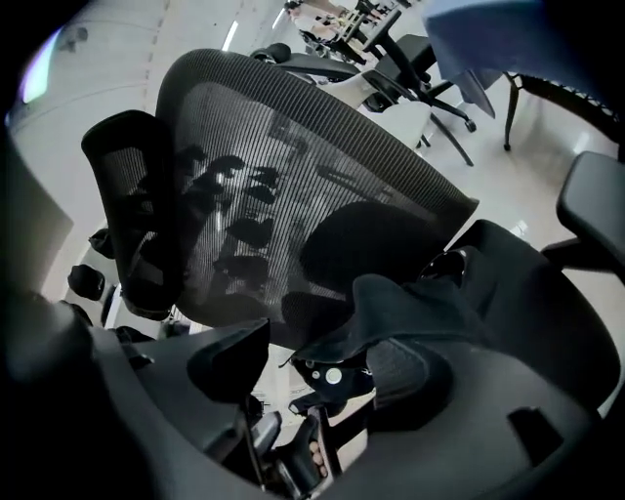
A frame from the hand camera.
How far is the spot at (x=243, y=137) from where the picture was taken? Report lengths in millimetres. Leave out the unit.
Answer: 140
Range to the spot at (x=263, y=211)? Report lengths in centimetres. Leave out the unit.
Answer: 18.3
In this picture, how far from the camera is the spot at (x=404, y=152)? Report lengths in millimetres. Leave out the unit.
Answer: 129
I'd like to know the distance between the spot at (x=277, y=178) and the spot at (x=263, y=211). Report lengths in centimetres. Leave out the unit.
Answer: 4.7
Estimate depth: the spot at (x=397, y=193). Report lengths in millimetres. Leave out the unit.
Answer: 160
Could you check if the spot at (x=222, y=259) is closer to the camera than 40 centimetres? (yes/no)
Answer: Yes
